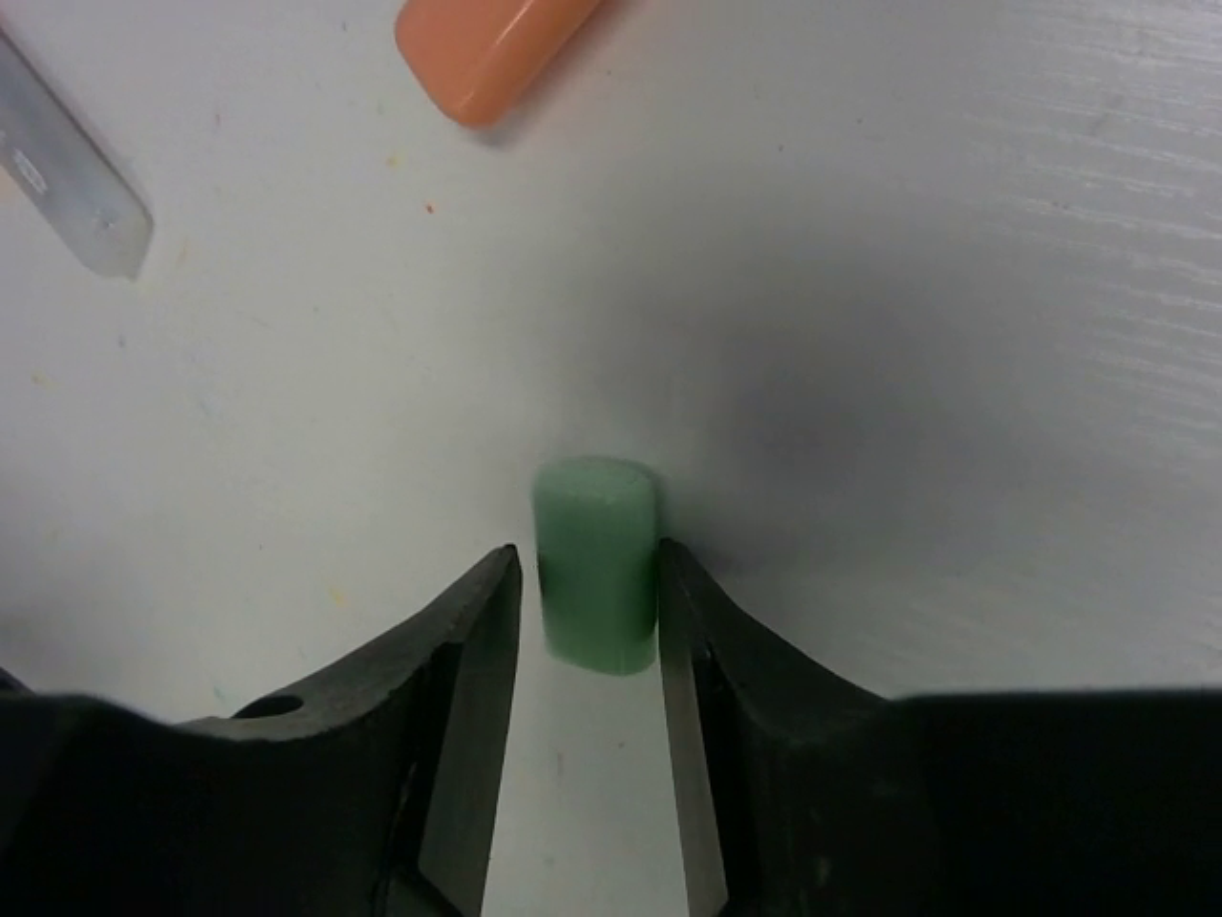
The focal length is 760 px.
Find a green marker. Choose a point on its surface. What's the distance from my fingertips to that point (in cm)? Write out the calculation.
Where the fingertips would meet: pixel (588, 561), depth ~ 14.9 cm
Green marker: pixel (596, 505), depth ~ 14.5 cm
Ahead = object depth - fingertip depth = 14.5 - 14.9 = -0.4 cm
Right of the fingertips ~ 0.2 cm
Down from the fingertips ~ -1.1 cm
Straight-line distance = sqrt(ahead**2 + right**2 + down**2) = sqrt((-0.4)**2 + 0.2**2 + (-1.1)**2) = 1.2 cm
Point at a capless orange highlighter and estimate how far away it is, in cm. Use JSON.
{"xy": [472, 52], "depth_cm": 12.0}
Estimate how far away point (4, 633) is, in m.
0.33
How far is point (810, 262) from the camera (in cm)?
12.1
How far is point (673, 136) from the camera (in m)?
0.12
